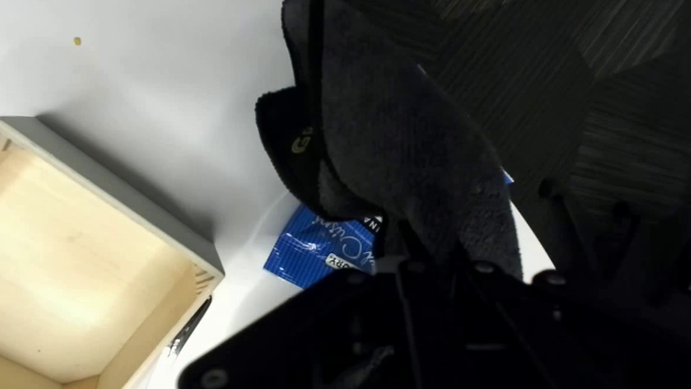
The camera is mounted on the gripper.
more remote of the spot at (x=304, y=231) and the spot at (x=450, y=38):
the spot at (x=450, y=38)
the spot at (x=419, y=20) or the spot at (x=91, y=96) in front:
the spot at (x=91, y=96)
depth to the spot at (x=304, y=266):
0.299 m
